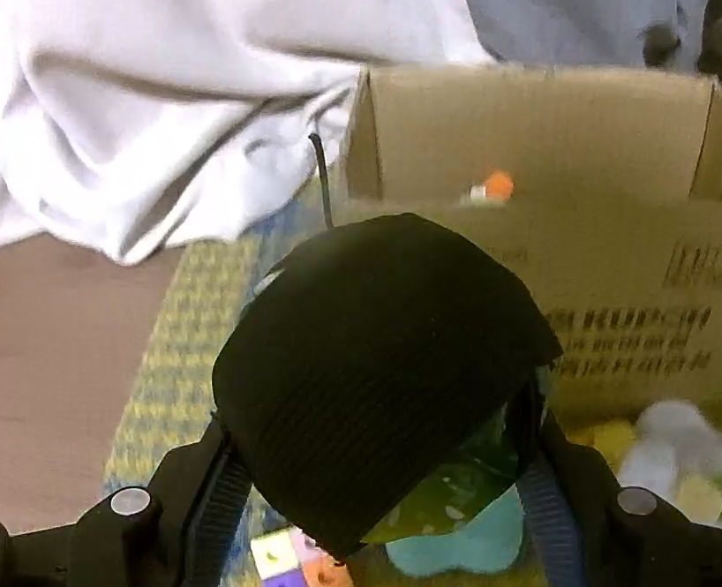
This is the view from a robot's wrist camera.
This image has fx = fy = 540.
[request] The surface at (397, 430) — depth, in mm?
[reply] 72
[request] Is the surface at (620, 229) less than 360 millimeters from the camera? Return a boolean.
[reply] true
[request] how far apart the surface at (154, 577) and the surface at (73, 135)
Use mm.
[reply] 405
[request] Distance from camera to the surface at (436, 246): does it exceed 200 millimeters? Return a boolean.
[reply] false
